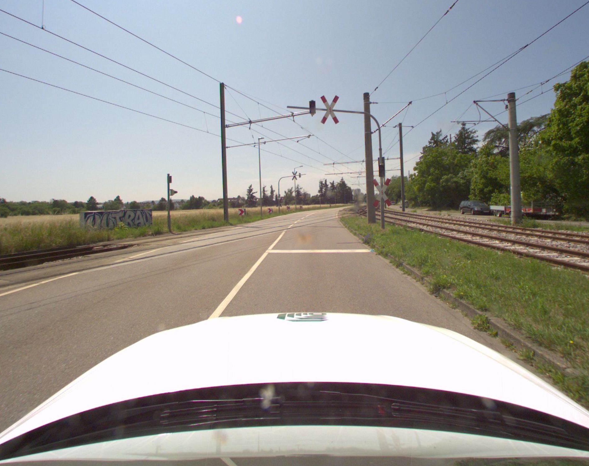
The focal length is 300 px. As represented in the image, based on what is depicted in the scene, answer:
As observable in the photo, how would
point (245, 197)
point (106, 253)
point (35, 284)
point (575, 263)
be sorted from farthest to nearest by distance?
point (245, 197) → point (106, 253) → point (575, 263) → point (35, 284)

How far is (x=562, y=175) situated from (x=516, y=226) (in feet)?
29.1

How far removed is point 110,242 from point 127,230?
2004 millimetres

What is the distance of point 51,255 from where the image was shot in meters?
10.8

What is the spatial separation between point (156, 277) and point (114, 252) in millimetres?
5190

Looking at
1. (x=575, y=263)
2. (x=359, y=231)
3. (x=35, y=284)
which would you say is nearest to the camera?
(x=35, y=284)

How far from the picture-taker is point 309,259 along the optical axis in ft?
26.7

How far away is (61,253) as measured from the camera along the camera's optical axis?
36.4ft

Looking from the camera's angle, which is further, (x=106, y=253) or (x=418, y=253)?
(x=106, y=253)

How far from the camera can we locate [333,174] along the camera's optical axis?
44.8m

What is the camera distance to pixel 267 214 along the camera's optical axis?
3614cm

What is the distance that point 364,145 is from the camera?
655 inches

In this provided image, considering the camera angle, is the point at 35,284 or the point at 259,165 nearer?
the point at 35,284

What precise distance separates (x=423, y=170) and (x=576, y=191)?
2943 cm

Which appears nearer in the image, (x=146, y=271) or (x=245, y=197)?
(x=146, y=271)

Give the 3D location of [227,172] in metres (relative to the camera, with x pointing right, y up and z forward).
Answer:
(-5.20, 4.61, 22.97)

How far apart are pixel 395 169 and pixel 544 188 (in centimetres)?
2112

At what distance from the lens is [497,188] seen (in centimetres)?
3274

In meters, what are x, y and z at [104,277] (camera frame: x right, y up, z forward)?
(-3.94, -0.88, 6.48)

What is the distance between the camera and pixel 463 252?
6754mm

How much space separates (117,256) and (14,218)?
19.6 ft

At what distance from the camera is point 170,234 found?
53.3 feet

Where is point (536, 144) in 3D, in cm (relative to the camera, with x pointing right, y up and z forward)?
(2232, 812, 2705)
